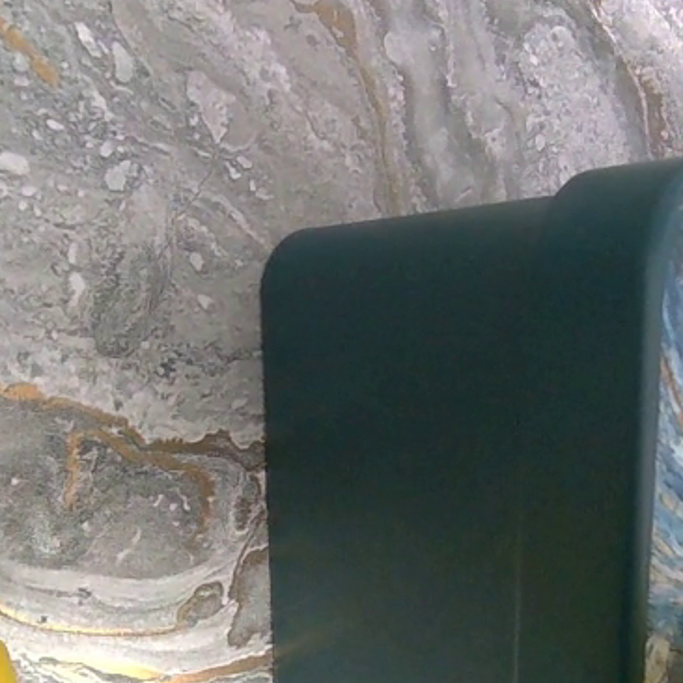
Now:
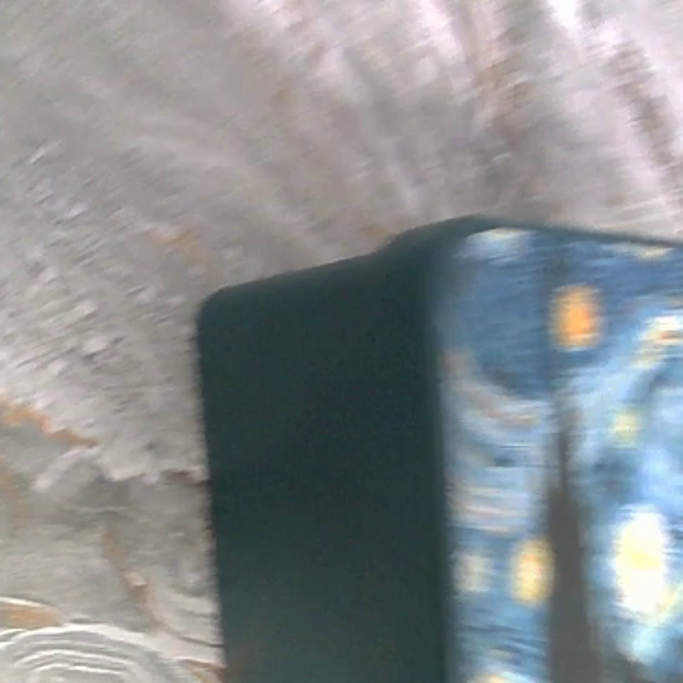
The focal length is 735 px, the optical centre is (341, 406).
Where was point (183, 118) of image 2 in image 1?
out of view
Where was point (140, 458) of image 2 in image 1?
out of view
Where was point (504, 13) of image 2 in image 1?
out of view
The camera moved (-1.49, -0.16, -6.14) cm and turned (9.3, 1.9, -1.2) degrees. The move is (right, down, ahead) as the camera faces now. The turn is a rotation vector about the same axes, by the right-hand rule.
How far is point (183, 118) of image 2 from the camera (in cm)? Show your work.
Same point in image 1: out of view, so can't triangulate
Estimated depth ≈ 16.7 cm
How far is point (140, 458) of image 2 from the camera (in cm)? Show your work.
Same point in image 1: out of view, so can't triangulate
Estimated depth ≈ 16.0 cm
